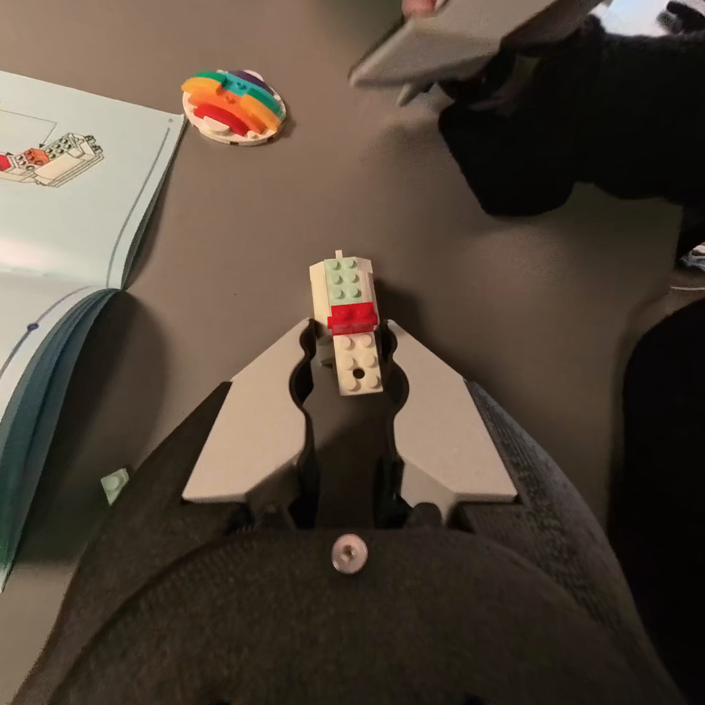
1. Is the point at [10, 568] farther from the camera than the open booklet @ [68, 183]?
No
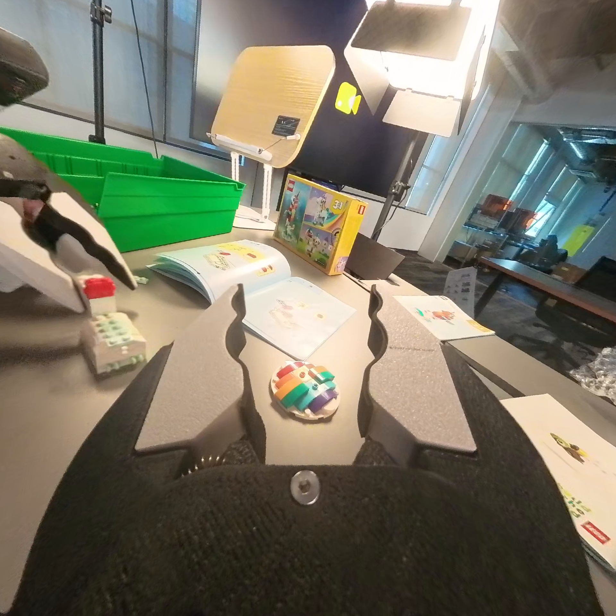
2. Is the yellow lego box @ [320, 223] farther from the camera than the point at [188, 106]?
No
